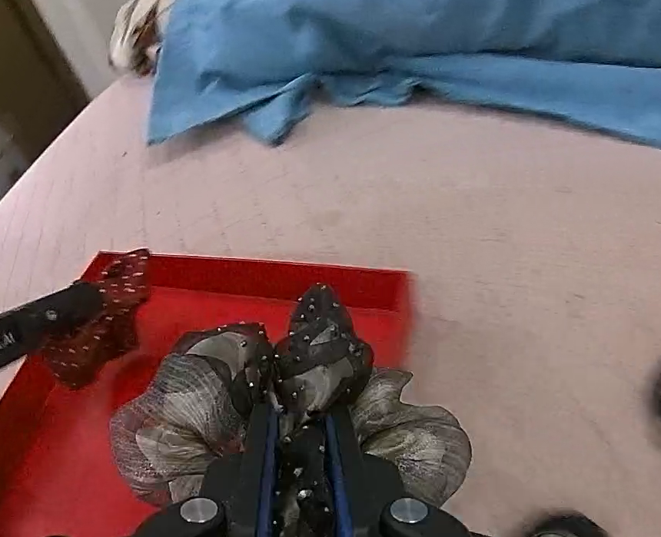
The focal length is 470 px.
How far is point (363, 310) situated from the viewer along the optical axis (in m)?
0.272

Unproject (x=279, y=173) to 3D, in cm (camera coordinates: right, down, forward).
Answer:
(-4.4, -8.3, 40.5)

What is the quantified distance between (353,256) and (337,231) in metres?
0.029

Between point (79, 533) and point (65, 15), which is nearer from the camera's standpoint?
point (79, 533)

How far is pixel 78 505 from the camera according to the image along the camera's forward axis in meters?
0.220

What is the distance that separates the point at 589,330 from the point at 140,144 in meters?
0.509

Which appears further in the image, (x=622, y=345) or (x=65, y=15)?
(x=65, y=15)

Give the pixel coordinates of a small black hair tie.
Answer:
[571, 529]

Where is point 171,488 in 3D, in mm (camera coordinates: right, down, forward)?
(-35, 49, 93)

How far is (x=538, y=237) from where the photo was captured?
11.21 inches

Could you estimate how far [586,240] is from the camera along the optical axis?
273 millimetres

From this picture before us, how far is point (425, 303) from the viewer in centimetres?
27.3

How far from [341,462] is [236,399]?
33 millimetres

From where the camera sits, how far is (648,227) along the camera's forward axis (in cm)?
26.5

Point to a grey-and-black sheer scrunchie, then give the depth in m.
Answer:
(194, 402), 0.103 m

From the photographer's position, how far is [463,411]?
0.221 m

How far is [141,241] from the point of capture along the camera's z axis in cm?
39.0

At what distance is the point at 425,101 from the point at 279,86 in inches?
6.21

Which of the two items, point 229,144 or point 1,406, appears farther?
point 229,144
